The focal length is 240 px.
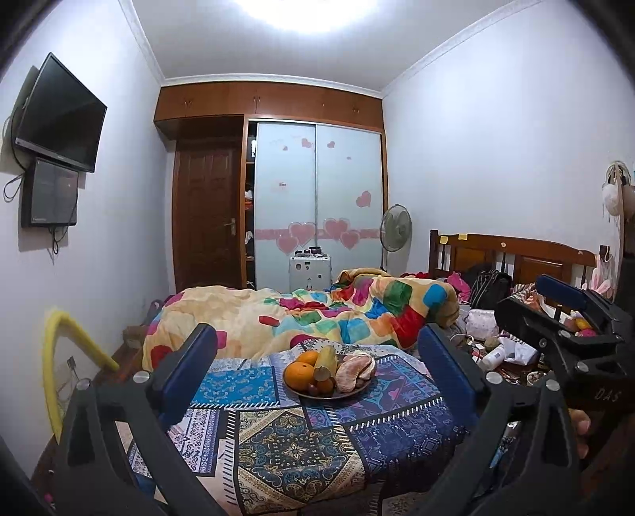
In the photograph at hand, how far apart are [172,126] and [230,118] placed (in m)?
0.693

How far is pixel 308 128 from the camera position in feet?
7.593

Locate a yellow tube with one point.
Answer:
[49, 357]

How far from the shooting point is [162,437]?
42 mm

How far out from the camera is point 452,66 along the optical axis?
1329 millimetres

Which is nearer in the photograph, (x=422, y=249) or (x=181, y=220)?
(x=422, y=249)

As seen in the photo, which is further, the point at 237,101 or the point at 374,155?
the point at 374,155

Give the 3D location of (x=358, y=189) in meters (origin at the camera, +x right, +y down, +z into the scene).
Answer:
(0.431, -0.712, 2.516)

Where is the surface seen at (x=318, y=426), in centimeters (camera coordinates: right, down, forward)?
(0.1, 29.0, 34.5)

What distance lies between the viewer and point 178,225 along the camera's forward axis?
2.591m

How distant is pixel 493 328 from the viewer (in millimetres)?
891

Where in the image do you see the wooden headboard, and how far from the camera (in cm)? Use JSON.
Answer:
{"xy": [512, 258], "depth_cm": 116.2}

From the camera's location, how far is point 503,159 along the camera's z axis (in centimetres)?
114.0

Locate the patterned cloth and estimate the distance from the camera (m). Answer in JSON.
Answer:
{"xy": [294, 448], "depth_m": 0.287}

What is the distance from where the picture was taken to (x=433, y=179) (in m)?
1.854

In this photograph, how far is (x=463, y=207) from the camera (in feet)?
5.121

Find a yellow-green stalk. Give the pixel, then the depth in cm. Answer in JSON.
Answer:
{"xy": [326, 359], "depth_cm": 45.8}

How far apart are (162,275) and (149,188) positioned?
1.002m

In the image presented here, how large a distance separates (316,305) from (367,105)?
242.1cm

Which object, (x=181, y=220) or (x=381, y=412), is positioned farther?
(x=181, y=220)

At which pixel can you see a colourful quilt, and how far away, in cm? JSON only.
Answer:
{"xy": [317, 317], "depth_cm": 97.9}

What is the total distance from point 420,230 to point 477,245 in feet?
2.324
